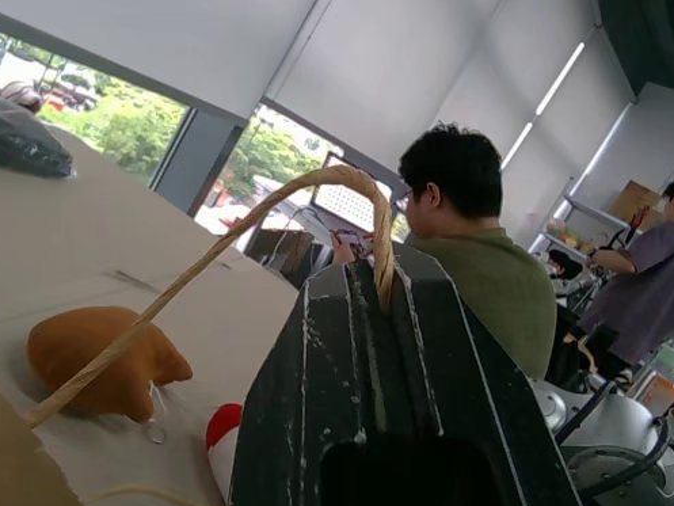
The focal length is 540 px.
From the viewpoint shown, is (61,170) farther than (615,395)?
Yes

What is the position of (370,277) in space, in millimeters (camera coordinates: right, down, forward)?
(5, 4, 81)

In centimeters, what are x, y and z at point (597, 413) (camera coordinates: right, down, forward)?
(16.2, 10.0, 34.0)

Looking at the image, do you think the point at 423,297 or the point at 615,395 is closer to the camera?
the point at 423,297

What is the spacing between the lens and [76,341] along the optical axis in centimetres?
31.8

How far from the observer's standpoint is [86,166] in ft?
2.38

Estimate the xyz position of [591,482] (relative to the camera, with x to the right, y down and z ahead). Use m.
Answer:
(0.157, 0.141, 0.336)

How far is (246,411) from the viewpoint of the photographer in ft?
0.21

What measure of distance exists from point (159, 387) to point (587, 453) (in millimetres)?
288

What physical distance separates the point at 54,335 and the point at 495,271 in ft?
2.73

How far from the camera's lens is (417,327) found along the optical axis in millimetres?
68

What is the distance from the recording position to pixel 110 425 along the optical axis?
32.5cm

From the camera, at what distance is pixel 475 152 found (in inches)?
41.57

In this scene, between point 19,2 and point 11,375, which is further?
point 19,2

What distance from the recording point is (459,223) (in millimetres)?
1064

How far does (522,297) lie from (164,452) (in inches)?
32.40

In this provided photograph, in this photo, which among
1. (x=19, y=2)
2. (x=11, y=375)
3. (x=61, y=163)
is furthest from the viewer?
(x=19, y=2)

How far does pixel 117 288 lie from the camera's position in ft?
1.59

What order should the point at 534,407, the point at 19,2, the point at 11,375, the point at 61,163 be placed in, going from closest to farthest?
the point at 534,407 < the point at 11,375 < the point at 61,163 < the point at 19,2

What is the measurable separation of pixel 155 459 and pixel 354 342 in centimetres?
29.9

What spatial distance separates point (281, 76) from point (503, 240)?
1.06 meters

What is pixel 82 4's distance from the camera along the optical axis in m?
1.01
